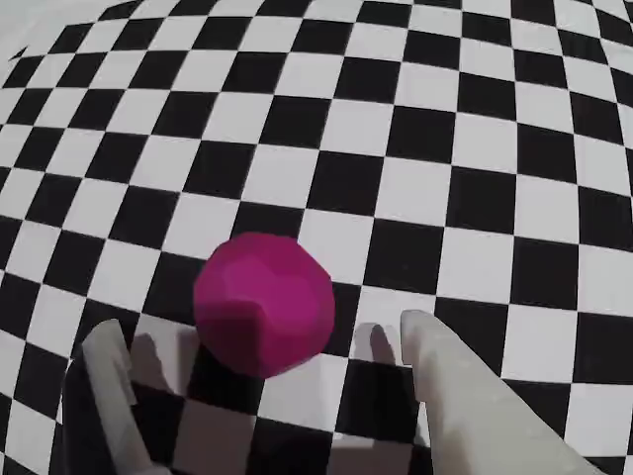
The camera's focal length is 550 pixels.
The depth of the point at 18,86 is 19.1 cm.
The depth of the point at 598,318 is 13.5 cm.
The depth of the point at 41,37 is 20.6 cm.
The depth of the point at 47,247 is 15.3 cm.
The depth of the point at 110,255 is 15.1 cm.
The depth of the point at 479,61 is 17.9 cm.
